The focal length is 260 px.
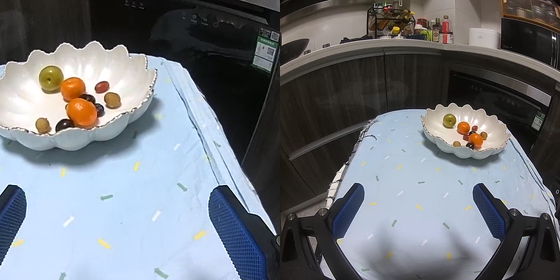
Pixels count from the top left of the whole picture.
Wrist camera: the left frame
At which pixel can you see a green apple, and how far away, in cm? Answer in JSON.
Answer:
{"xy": [52, 78], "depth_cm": 43.5}

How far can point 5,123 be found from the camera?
358mm

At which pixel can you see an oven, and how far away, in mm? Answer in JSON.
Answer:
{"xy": [196, 28], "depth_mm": 525}

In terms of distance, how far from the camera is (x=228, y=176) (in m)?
0.32

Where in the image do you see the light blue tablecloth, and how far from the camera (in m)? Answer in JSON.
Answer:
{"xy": [96, 185], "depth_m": 0.311}

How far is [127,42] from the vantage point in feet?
2.32

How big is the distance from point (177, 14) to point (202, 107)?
0.856 feet

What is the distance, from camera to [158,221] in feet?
0.89

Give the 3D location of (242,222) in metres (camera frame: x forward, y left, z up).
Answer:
(0.087, -0.038, -0.031)

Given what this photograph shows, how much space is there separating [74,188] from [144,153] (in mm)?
105

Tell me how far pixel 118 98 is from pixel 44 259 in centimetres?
27.3

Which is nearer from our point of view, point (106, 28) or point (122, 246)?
point (122, 246)

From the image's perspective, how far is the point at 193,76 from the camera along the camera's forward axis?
23.99 inches

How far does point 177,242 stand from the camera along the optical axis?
0.25 meters

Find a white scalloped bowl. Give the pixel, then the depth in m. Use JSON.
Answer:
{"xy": [17, 97], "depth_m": 0.425}

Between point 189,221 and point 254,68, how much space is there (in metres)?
0.36

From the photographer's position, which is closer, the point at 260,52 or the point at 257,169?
the point at 260,52

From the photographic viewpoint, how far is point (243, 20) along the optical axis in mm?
437

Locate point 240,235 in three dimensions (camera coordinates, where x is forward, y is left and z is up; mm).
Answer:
(85, -37, -36)

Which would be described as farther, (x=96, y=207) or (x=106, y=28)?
(x=106, y=28)

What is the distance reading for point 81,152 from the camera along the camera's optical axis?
1.155ft
